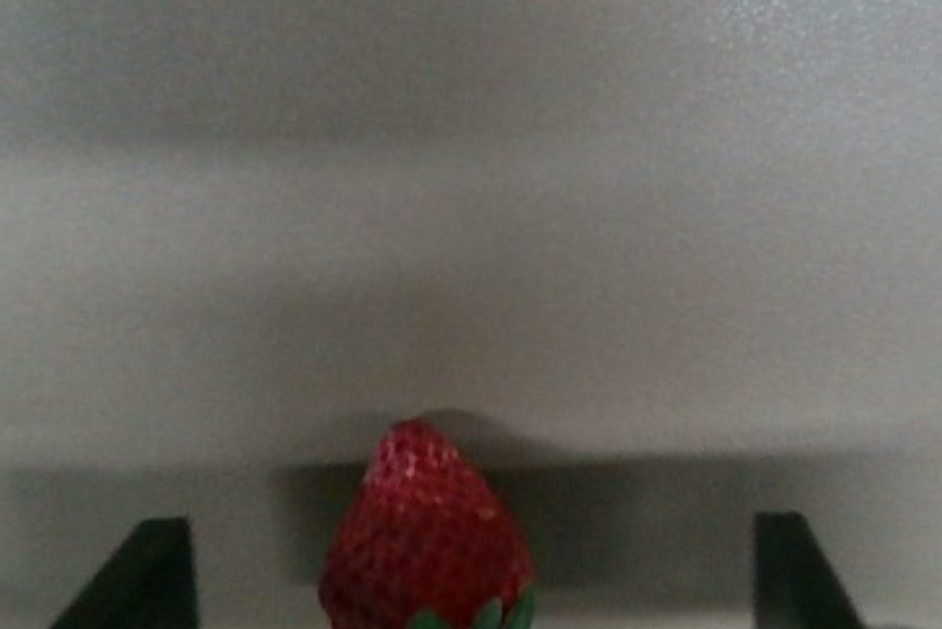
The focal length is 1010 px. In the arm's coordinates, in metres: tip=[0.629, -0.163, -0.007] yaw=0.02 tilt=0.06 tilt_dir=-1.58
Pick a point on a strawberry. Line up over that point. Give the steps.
Strawberry: pixel (423, 591)
Spot straight below the gripper: (476, 539)
Gap right in the picture ≈ -0.006 m
Gap up in the picture ≈ 0.008 m (as if seen from straight overhead; perspective puts the point's pixel below the landing spot)
Picture right, in the arm's axes = (cos(yaw), sin(yaw)) = (cos(0.02), sin(0.02)) = (1.000, 0.020)
Picture up, in the arm's axes = (-sin(yaw), cos(yaw)) = (-0.020, 1.000)
Move = gap right × picture right + gap up × picture up = -0.006 × (1.000, 0.020) + 0.008 × (-0.020, 1.000) = (-0.006, 0.008) m
New position = tip + move = (0.629, -0.163) + (-0.006, 0.008) = (0.623, -0.155) m
Length of the move = √((-0.006)² + 0.008²) = 0.010 m
Already lined up (within 0.02 m)? 0.010 < 0.02, so yes
